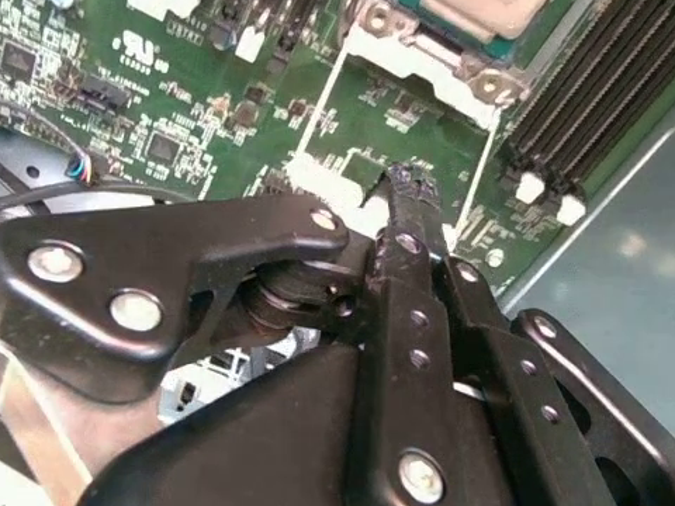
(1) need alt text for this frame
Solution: Black robot gripper reaching over a green motherboard with a CPU socket and memory slots.
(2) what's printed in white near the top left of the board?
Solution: A UL-style logo
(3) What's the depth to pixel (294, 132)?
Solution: 21.7cm.
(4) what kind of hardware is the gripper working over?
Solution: A computer motherboard
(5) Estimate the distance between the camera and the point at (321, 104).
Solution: 20.7cm.
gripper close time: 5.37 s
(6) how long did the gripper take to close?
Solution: The gripper took 5.37 s to close.
